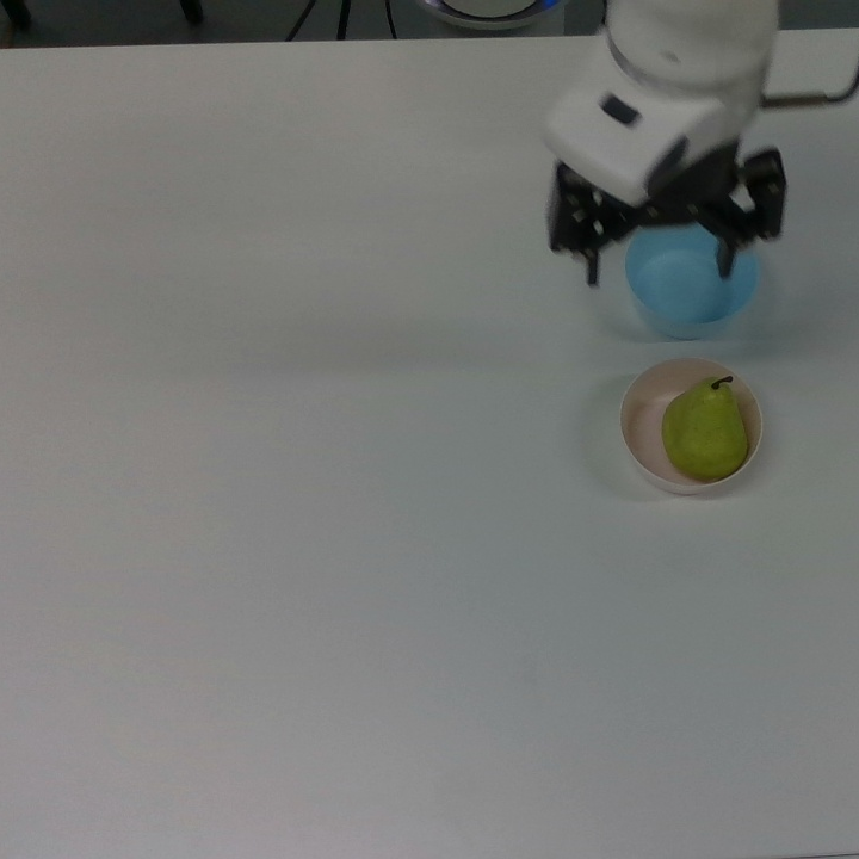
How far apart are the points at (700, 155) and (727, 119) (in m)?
0.033
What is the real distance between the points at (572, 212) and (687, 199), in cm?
8.0
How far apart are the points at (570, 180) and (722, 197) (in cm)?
9.5
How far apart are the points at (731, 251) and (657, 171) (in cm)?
17.3
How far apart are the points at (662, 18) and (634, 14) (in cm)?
1.9
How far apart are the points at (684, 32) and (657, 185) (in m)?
0.114
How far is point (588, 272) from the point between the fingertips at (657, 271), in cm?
5.1
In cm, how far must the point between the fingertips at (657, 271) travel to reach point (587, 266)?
5.4
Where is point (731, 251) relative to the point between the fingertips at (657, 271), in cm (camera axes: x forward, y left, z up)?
-3.2, -4.7, 0.9
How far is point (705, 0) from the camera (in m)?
0.486
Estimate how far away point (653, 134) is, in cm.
53.6
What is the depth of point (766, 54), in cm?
54.0
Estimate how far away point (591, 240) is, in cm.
68.9
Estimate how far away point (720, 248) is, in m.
0.735
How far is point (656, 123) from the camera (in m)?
0.537
